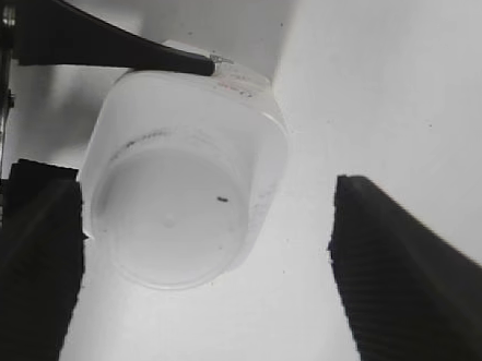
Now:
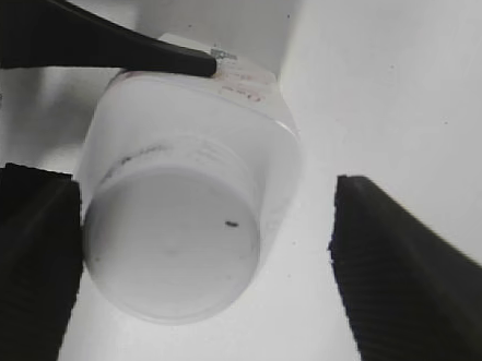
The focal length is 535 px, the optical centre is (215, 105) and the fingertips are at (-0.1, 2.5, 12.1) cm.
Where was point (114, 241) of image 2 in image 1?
[118, 214]
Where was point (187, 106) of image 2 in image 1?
[185, 98]
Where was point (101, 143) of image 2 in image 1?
[108, 131]
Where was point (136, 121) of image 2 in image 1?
[140, 110]
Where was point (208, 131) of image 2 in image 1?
[203, 121]
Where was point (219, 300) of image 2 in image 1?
[210, 268]
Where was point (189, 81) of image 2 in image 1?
[188, 78]
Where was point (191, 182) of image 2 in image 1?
[187, 162]
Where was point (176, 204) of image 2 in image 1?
[173, 182]
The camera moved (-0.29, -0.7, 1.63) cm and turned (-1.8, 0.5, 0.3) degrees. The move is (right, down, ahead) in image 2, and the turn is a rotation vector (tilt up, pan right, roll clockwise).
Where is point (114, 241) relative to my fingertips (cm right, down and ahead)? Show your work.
Same point in image 1: (118, 214)
Lens distortion: small
Without the rotation = (118, 214) rotated by (1.8, -0.5, -0.3) degrees = (114, 197)
Parallax in y = 197 − 241 = -44 px
Pixels from centre = 197 − 105 = 92 px
Depth = (focal length × move down − pixels from centre × move ahead) ÷ parallax = (535 × (-0.7) − 92 × 1.63) ÷ (-44) = (-374.5 − 149.96) ÷ (-44) = -524.46 ÷ (-44) = 11.9 cm
Right of the camera = (x − centre x) × depth ÷ focal length = (114 − 215) × 11.9 ÷ 535 = -2.2 cm
Down from the camera = (y − centre y) × depth ÷ focal length = (241 − 105) × 11.9 ÷ 535 = 3.0 cm
From the fingertips = (right, down, depth) − fingertips = (-2.2, 3.0, 11.9) − (-0.1, 2.5, 12.1) = (-2.1, 0.5, -0.2) cm
Between the fingers? maybe
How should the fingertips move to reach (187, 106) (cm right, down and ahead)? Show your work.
Same point in image 1: (185, 98)
Lens distortion: small
Without the rotation = (185, 98) rotated by (1.8, -0.5, -0.3) degrees = (180, 81)
Parallax in y = 81 − 106 = -25 px
Pixels from centre = 81 − 105 = -24 px
Depth = (focal length × move down − pixels from centre × move ahead) ÷ parallax = (535 × (-0.7) − (-24) × 1.63) ÷ (-25) = (-374.5 − (-39.12)) ÷ (-25) = -335.38 ÷ (-25) = 13.4 cm
Right of the camera = (x − centre x) × depth ÷ focal length = (187 − 215) × 13.4 ÷ 535 = -0.7 cm
Down from the camera = (y − centre y) × depth ÷ focal length = (106 − 105) × 13.4 ÷ 535 = 0.0 cm
From the fingertips = (right, down, depth) − fingertips = (-0.7, 0.0, 13.4) − (-0.1, 2.5, 12.1) = (-0.6, -2.5, 1.3) cm
Between the fingers? no
